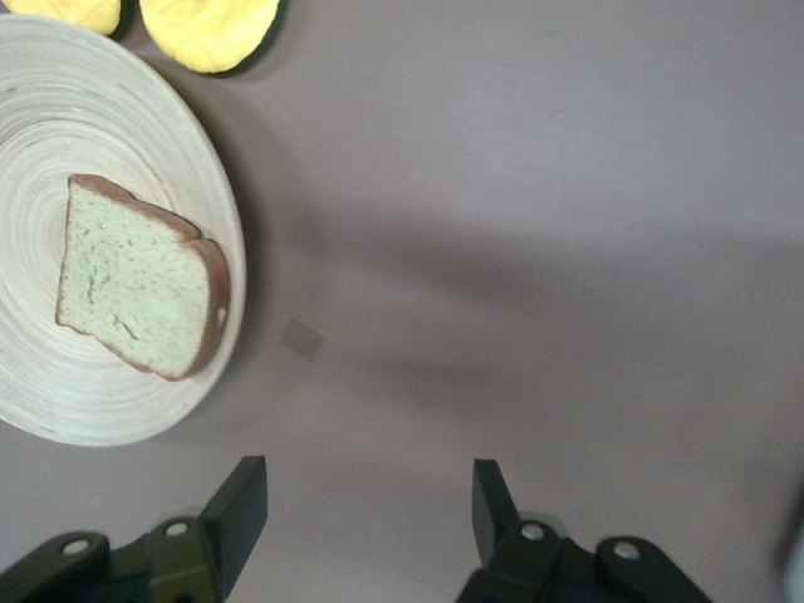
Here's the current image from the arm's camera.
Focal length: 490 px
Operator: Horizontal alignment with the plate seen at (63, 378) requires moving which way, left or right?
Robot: Left
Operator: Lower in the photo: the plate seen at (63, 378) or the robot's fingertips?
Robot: The robot's fingertips
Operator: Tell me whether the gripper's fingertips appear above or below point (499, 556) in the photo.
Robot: Above
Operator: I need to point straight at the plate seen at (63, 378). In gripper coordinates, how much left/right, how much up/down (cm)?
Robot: 26.1 centimeters to the left, 2.6 centimeters down
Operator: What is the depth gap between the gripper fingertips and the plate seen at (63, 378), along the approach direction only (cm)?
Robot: 22.3 centimeters
